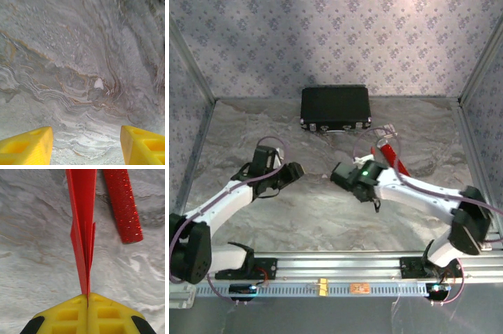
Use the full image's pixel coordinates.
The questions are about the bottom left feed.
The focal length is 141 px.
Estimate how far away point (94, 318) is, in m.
0.062
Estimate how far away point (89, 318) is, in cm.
6.1
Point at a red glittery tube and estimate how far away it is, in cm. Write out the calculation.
Position in the image: (122, 201)
Endpoints: (111, 203), (134, 198)
Apparent size = sqrt((134 - 111)^2 + (203 - 198)^2) = 24 px
Real size: about 4.0 cm
Distance = focal length * real size / apparent size = 141 * 4.0 / 24 = 23.5 cm
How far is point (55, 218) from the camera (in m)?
0.226
